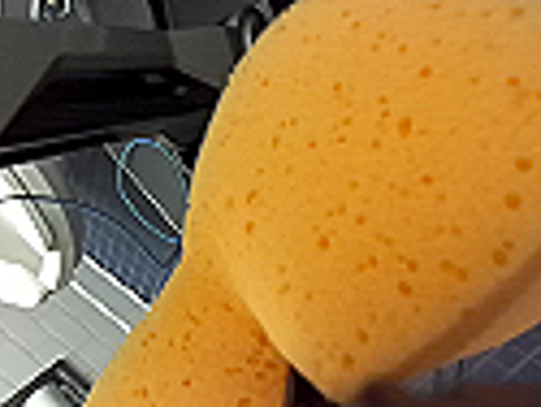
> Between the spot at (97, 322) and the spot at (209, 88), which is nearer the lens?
The spot at (209, 88)
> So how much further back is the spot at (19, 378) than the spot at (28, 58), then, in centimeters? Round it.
83 cm
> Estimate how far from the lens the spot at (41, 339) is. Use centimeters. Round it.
114 cm
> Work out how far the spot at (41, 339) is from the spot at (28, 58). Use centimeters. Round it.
119 cm
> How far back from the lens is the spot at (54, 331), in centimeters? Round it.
116 cm
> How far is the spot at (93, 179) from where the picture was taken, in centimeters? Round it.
109 cm
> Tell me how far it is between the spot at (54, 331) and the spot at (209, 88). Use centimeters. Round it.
113 cm
